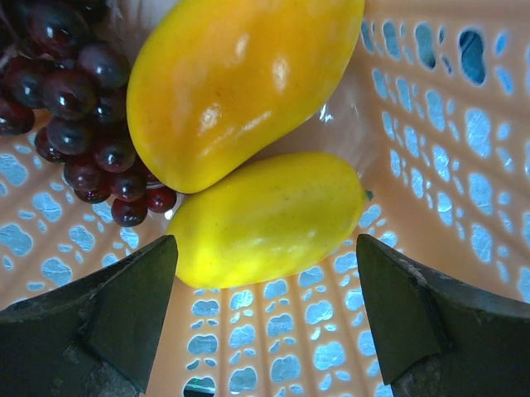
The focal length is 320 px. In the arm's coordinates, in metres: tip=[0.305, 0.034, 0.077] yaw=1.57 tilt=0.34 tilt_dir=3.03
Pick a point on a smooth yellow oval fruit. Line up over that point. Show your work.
Smooth yellow oval fruit: pixel (234, 225)
Spot straight below the gripper: (263, 218)
Gap right in the picture ≈ -0.015 m
Gap up in the picture ≈ -0.004 m
Picture right, in the arm's axes = (cos(yaw), sin(yaw)) = (cos(1.57), sin(1.57)) = (0.001, 1.000)
Picture up, in the arm's axes = (-sin(yaw), cos(yaw)) = (-1.000, 0.001)
Move = gap right × picture right + gap up × picture up = -0.015 × (0.001, 1.000) + (-0.004) × (-1.000, 0.001) = (0.004, -0.015) m
Goal = tip + move = (0.305, 0.034) + (0.004, -0.015) = (0.309, 0.019) m
Distance to move = √(0.004² + (-0.015)²) = 0.016 m
Already lined up (within 0.02 m)? 0.016 < 0.02, so yes
